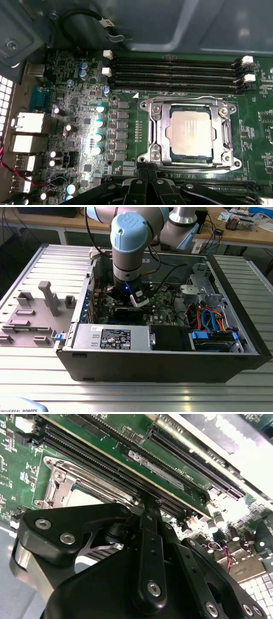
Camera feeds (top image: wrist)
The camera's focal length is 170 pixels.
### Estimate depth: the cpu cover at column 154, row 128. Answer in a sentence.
The z-distance from the camera to the cpu cover at column 154, row 128 is 169 mm.

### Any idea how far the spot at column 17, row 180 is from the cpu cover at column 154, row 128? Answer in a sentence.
The distance from the spot at column 17, row 180 to the cpu cover at column 154, row 128 is 133 mm.

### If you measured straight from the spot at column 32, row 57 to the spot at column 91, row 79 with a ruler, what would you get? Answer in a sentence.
Taking depth into account, the spot at column 32, row 57 and the spot at column 91, row 79 are 61 mm apart.

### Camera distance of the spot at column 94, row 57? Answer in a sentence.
The estimated depth of the spot at column 94, row 57 from the camera is 193 mm.

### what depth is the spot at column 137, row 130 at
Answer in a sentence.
The distance between the camera and the spot at column 137, row 130 comes out to 173 mm.

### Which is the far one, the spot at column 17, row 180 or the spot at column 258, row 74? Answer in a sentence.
Ranking the spot at column 17, row 180 and the spot at column 258, row 74 by depth, the farther comes out as the spot at column 258, row 74.

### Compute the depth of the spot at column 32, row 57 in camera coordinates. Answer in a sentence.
The camera sees the spot at column 32, row 57 at a depth of 165 mm.

